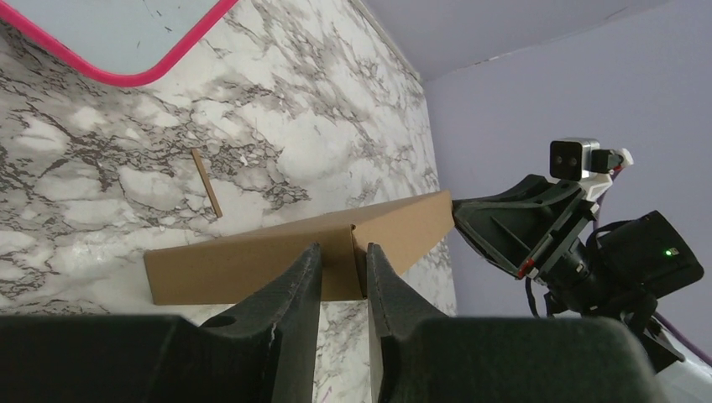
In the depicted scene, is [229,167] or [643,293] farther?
[643,293]

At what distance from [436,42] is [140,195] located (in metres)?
0.72

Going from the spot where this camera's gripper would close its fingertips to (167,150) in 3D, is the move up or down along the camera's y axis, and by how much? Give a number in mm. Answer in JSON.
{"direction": "up", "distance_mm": 52}

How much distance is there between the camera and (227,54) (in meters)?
0.28

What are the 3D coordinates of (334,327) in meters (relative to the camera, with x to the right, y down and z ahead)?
(-0.024, 0.120, 0.358)

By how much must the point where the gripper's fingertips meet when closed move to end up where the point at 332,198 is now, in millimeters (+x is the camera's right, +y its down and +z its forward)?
(-22, -26, 242)

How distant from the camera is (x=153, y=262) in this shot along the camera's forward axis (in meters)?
0.19

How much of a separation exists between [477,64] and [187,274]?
2.868ft

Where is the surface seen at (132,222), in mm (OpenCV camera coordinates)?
(-122, 9, 193)

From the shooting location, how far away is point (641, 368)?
0.102 ft

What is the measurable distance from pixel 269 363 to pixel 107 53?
16.5 cm

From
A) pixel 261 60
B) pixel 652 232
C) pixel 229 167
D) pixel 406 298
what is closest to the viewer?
pixel 406 298

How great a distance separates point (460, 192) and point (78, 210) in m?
0.80

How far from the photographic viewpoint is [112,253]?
0.18 meters

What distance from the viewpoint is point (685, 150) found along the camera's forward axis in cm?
69.4

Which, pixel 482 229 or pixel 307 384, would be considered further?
pixel 482 229

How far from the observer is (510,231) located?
327 millimetres

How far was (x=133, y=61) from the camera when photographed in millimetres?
165

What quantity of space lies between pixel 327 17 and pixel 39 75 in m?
0.34

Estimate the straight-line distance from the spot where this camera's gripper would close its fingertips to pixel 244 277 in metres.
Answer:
0.05

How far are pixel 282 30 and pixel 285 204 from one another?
17.1cm

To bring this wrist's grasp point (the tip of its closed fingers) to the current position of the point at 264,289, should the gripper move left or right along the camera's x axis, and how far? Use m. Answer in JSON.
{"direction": "left", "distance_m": 0.018}

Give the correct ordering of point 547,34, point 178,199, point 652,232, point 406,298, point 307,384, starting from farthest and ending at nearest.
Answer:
point 547,34, point 652,232, point 178,199, point 307,384, point 406,298

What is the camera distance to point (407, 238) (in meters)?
0.20

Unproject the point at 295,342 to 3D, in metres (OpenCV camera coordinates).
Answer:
(-0.016, 0.034, 0.091)

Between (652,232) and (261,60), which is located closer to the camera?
(261,60)

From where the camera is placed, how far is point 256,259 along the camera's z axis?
6.59 inches
